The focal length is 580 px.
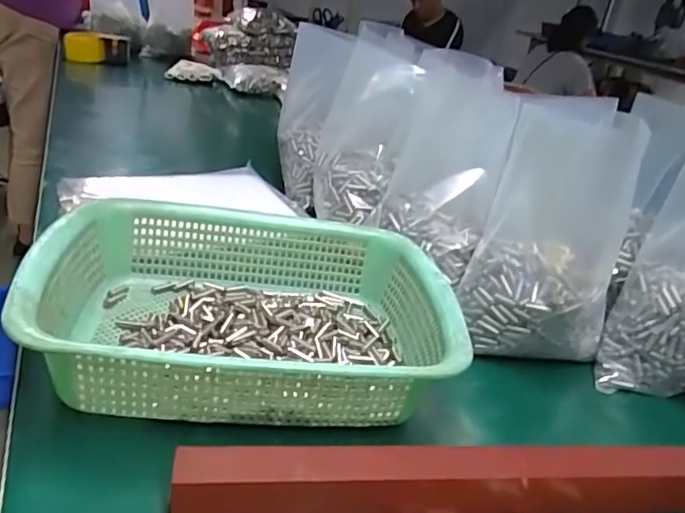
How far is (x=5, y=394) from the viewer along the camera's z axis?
55.35 inches

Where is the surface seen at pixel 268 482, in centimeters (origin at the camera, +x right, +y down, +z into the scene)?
(-3.9, 12.1, 30.5)

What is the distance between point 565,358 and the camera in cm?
51.3

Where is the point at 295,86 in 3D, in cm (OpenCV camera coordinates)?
(-6.1, -22.4, 77.4)

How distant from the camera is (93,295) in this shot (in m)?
0.47

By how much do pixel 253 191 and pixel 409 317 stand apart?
0.33 m

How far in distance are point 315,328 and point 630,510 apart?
249 millimetres

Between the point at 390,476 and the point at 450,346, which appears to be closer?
the point at 390,476

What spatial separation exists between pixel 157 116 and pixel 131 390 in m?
1.28

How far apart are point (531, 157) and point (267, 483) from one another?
0.36 metres

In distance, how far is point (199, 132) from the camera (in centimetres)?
154.3

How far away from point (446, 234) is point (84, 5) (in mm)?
1701

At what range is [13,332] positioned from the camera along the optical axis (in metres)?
0.32

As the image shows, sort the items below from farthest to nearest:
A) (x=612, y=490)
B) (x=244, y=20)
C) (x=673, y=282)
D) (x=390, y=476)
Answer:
(x=244, y=20) → (x=673, y=282) → (x=612, y=490) → (x=390, y=476)

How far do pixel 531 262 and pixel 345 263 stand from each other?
0.17m

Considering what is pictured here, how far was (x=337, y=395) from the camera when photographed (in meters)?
0.37

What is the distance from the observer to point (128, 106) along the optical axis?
4.478ft

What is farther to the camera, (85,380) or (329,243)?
(329,243)

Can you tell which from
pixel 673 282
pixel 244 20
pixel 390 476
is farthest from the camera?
pixel 244 20

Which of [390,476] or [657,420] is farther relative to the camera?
[657,420]

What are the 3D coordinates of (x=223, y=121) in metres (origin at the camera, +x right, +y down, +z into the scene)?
(-0.307, -0.348, 1.510)

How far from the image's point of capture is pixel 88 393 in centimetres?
34.9

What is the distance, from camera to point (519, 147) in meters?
0.51
